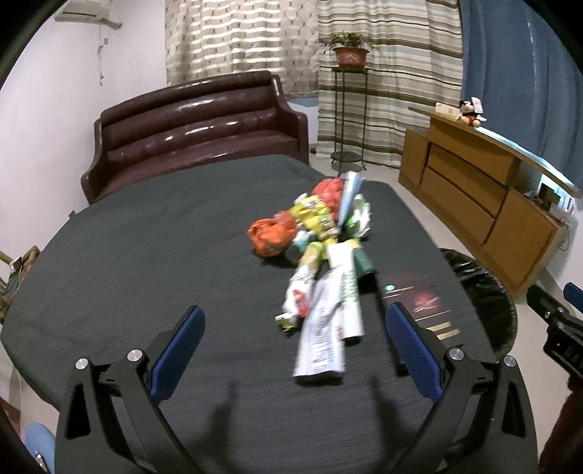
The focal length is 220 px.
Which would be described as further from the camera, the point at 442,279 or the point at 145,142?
the point at 145,142

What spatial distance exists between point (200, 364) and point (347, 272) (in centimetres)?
13.6

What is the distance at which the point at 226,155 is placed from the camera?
4.841ft

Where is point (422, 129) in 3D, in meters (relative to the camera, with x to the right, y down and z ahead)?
(1.097, -1.005, 1.513)

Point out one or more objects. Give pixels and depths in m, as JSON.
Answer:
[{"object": "dark-clothed table", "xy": [145, 263], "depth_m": 0.223}, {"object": "black box", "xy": [422, 303], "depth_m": 0.144}, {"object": "brown leather sofa", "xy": [196, 135], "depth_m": 1.620}]

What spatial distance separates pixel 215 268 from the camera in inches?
8.54

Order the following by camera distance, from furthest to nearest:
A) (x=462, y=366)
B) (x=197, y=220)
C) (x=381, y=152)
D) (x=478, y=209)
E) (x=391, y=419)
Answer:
1. (x=381, y=152)
2. (x=478, y=209)
3. (x=197, y=220)
4. (x=391, y=419)
5. (x=462, y=366)

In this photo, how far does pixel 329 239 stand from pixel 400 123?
6.508ft

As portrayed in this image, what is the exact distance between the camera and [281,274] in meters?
0.210

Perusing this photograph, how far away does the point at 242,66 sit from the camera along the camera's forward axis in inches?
61.63

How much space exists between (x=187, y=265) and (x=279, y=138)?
1.680 meters

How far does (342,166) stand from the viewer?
6.068 feet

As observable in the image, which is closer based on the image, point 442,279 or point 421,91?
point 442,279

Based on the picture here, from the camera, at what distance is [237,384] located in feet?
0.419

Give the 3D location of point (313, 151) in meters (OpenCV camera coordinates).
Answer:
(0.191, -1.013, 2.248)

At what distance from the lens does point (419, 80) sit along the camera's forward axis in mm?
1256

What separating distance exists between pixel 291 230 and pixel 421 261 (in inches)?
5.70

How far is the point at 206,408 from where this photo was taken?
0.363 ft
